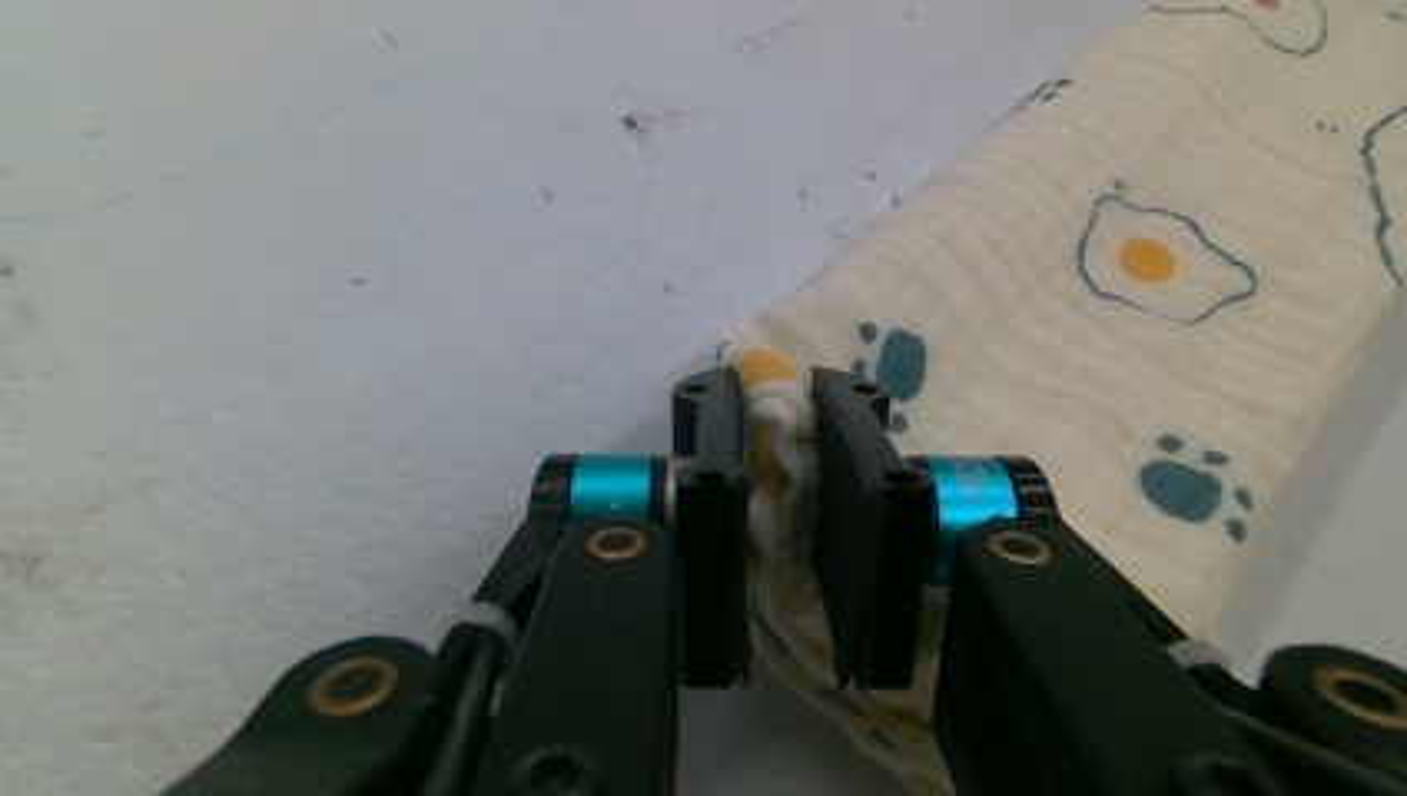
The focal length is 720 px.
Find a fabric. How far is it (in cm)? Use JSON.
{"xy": [1110, 306], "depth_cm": 13.0}
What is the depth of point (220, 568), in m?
0.101
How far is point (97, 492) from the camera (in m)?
0.105
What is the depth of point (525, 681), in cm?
5.4
